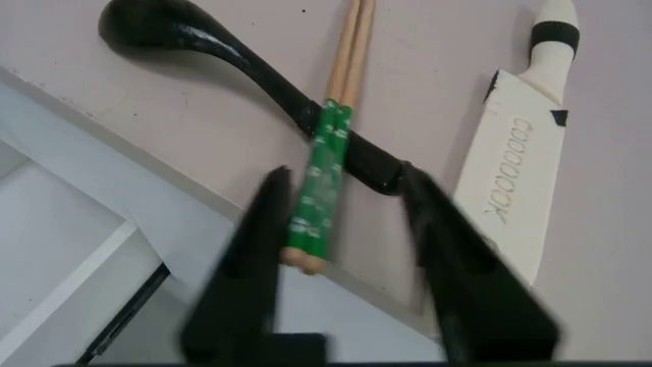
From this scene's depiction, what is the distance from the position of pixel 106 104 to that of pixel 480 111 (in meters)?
0.20

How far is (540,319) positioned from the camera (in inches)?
2.61

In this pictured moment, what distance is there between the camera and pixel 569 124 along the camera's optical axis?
208mm

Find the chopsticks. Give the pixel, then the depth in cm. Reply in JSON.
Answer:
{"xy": [332, 133], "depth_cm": 13.9}

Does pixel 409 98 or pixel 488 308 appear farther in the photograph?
pixel 409 98

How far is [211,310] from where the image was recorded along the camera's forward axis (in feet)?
0.23

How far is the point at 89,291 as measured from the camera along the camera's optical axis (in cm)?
37.3

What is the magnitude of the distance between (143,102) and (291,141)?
0.235 ft

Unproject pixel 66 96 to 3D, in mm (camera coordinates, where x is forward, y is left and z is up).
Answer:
(151, 118, 41)

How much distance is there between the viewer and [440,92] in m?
0.20

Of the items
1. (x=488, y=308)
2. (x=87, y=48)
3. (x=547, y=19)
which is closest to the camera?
(x=488, y=308)

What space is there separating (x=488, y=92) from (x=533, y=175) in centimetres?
6.6

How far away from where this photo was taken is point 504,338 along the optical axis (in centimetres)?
6.3

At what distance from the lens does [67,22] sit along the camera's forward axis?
0.17m

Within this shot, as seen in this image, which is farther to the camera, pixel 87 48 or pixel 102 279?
pixel 102 279

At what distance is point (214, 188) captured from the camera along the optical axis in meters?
0.14

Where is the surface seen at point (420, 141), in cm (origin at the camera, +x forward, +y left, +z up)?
(17.4, -4.9, 2.3)

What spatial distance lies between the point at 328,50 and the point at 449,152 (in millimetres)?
89
